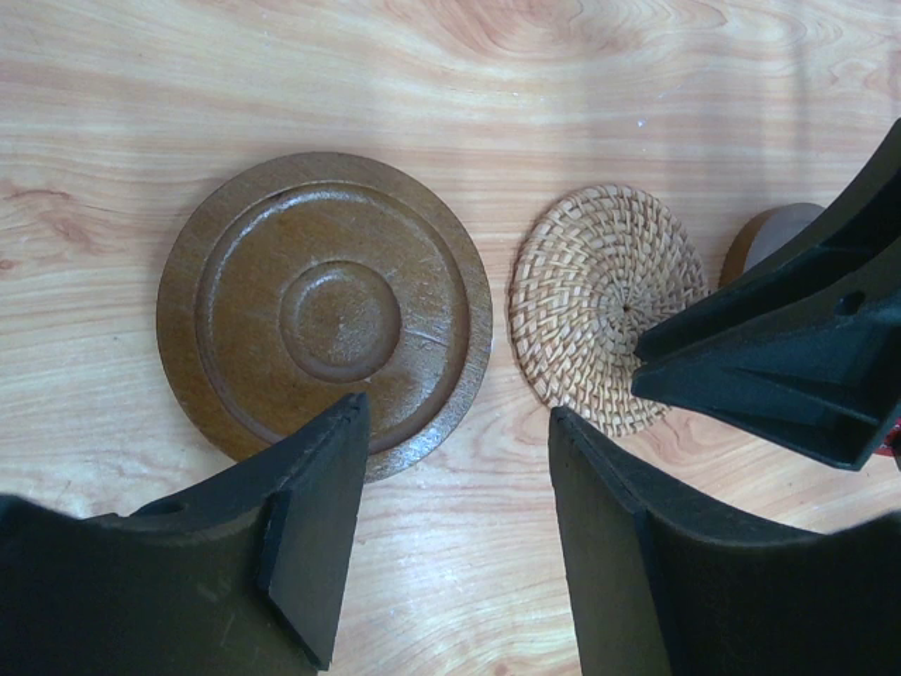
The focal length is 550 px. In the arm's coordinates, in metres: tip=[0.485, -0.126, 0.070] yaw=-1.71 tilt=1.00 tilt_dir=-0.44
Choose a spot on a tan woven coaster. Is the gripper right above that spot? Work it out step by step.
Tan woven coaster: at (608, 324)
Where the gripper would land: (403, 402)
Offset right in the image ≈ 0.092 m
Offset up in the image ≈ 0.033 m
Image right, in the arm's axes = (cos(yaw), sin(yaw)) = (cos(-1.71), sin(-1.71)) = (-0.139, -0.990)
Image up, in the arm's axes = (-sin(yaw), cos(yaw)) = (0.990, -0.139)
Move = offset right × image right + offset up × image up = 0.092 × (-0.139, -0.990) + 0.033 × (0.990, -0.139) = (0.020, -0.096) m
Target = tip + move = (0.485, -0.126) + (0.020, -0.096) = (0.505, -0.222) m
Length of the move = √(0.020² + (-0.096)²) = 0.098 m
Lined up (within 0.02 m)? 0.098 ≥ 0.02, so no
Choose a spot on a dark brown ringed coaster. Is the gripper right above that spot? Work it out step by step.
Dark brown ringed coaster: at (324, 311)
Where the gripper would land: (403, 402)
Offset right in the image ≈ -0.027 m
Offset up in the image ≈ 0.030 m
Image right, in the arm's axes = (cos(yaw), sin(yaw)) = (cos(-1.71), sin(-1.71)) = (-0.139, -0.990)
Image up, in the arm's axes = (-sin(yaw), cos(yaw)) = (0.990, -0.139)
Move = offset right × image right + offset up × image up = -0.027 × (-0.139, -0.990) + 0.030 × (0.990, -0.139) = (0.033, 0.023) m
Target = tip + move = (0.485, -0.126) + (0.033, 0.023) = (0.518, -0.103) m
Length of the move = √(0.033² + 0.023²) = 0.040 m
Lined up (within 0.02 m)? 0.040 ≥ 0.02, so no
